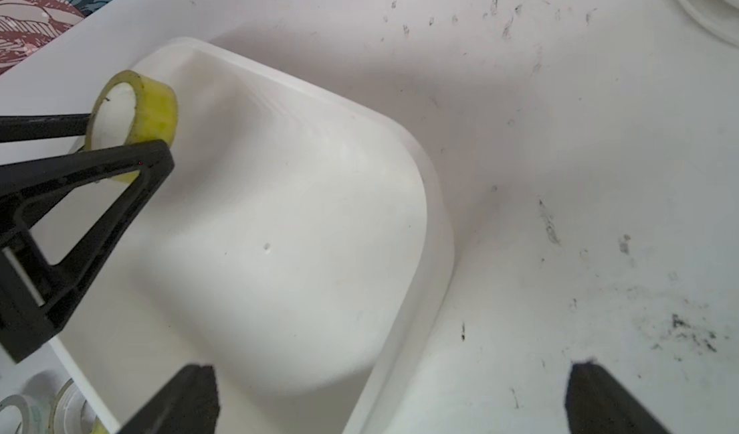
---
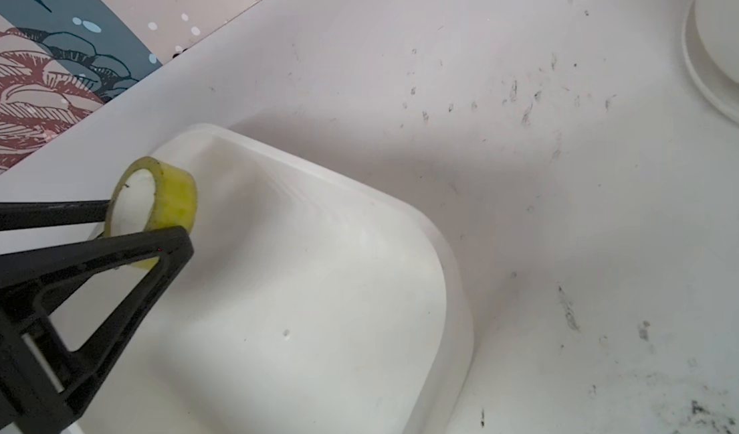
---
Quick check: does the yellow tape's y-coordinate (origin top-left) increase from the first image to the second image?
yes
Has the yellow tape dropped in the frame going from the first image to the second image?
yes
